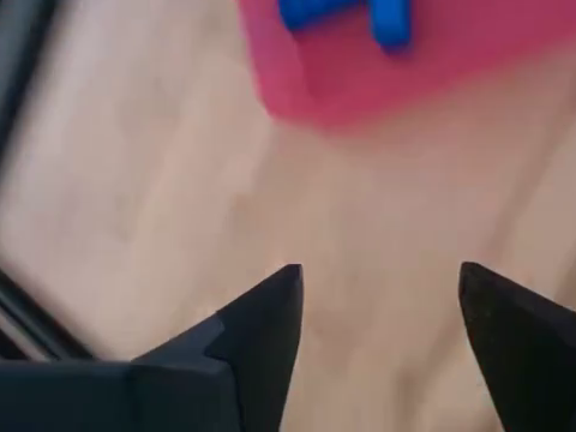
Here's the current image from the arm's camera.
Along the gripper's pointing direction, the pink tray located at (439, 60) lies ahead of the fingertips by 20 centimetres.
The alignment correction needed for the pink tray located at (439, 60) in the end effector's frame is 6 centimetres to the right and 7 centimetres up.
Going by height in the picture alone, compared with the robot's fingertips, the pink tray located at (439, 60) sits higher.
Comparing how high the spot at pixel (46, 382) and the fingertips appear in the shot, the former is lower.
